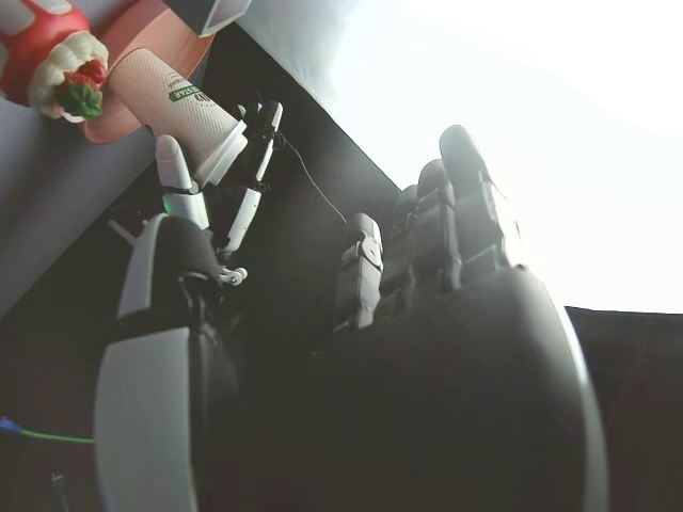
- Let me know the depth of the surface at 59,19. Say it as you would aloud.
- Eighteen centimetres
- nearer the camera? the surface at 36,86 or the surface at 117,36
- The surface at 36,86
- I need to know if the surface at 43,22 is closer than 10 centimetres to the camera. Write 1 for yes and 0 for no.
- 0
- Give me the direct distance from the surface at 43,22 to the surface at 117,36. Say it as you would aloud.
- Eleven centimetres
